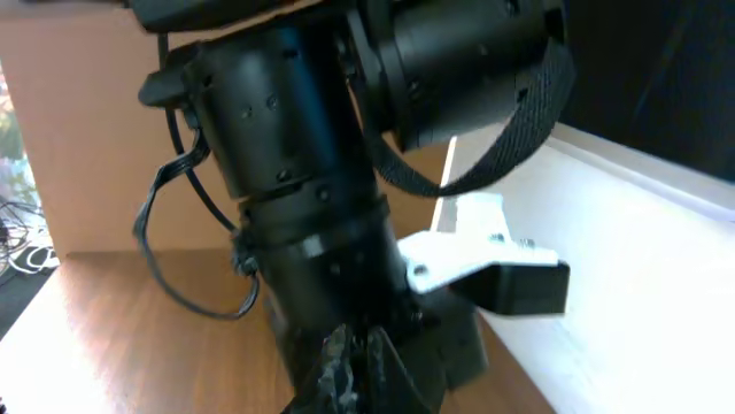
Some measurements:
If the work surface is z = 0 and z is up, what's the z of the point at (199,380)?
0.0 centimeters.
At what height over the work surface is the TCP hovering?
41.1 centimeters.
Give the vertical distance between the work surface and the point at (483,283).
38.9 centimeters.
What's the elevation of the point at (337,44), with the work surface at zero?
47.6 centimeters.
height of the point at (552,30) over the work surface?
49.0 centimeters.
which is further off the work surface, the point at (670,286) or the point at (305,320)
The point at (305,320).
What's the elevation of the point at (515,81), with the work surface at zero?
47.4 centimeters.
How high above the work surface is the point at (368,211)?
42.5 centimeters.
